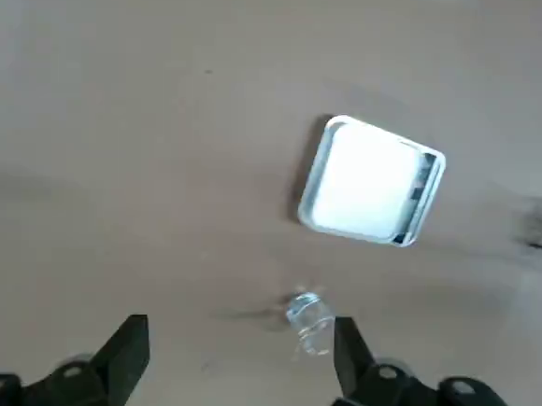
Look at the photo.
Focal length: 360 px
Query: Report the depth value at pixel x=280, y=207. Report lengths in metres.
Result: Looks like 0.488 metres.
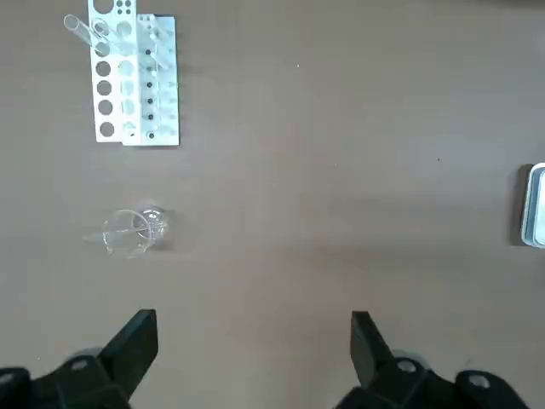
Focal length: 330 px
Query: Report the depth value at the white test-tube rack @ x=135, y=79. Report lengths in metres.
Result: Looks like 0.489 metres.
